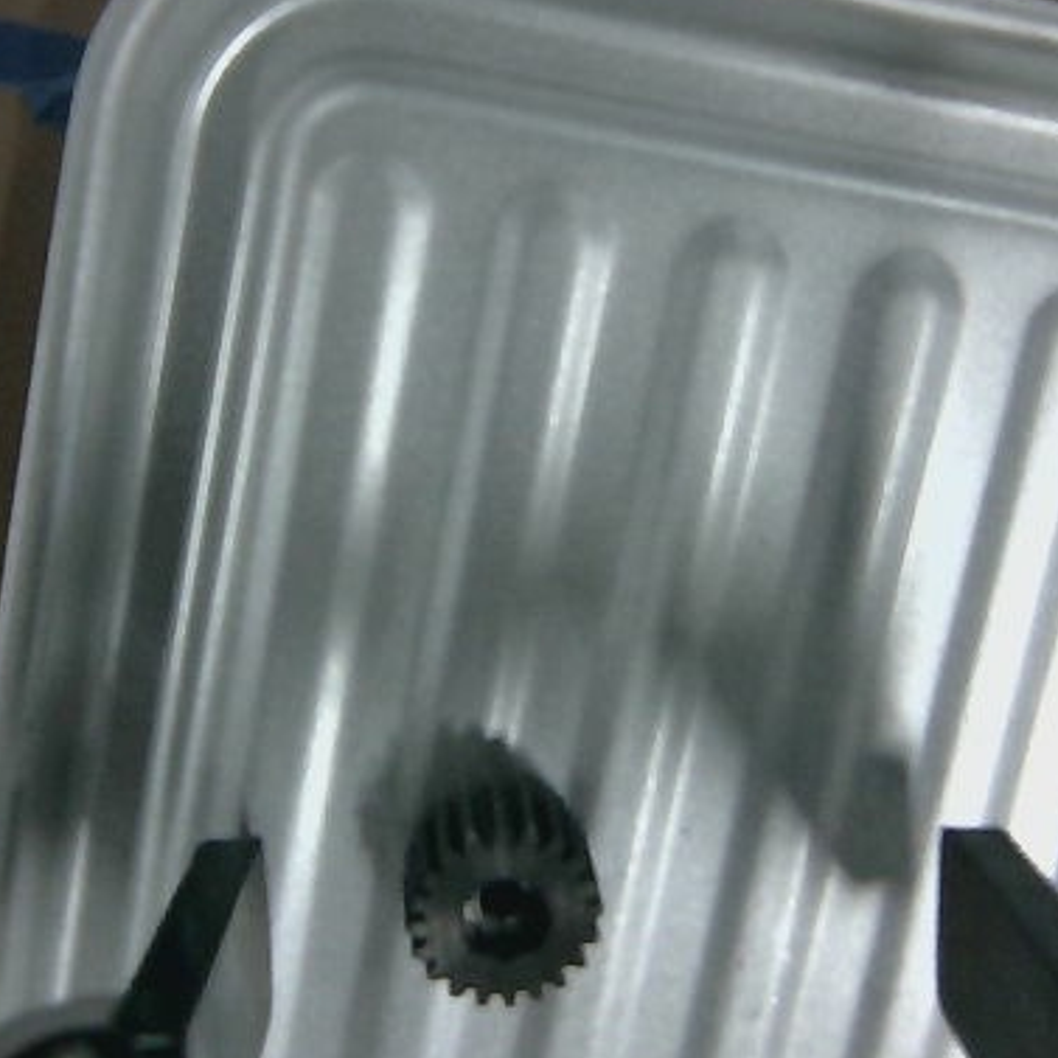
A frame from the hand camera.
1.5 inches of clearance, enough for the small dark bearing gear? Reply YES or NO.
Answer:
YES
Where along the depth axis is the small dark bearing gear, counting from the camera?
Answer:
5.6 inches
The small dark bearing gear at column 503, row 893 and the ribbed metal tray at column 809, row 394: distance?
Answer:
2.5 inches
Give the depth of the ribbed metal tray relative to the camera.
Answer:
5.7 inches
